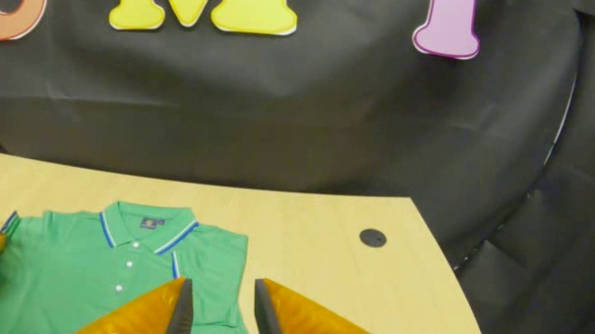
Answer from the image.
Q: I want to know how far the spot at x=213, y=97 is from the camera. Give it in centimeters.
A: 54.9
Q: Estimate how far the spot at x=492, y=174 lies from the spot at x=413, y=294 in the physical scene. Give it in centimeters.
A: 43.7
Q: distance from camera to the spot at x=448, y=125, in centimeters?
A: 61.4
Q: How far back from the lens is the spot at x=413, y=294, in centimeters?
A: 45.3
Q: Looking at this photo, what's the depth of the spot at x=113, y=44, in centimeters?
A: 47.1
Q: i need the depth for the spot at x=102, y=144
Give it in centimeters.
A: 58.2
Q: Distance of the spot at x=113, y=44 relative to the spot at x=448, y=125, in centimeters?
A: 70.0
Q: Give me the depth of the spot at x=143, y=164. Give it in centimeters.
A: 62.1
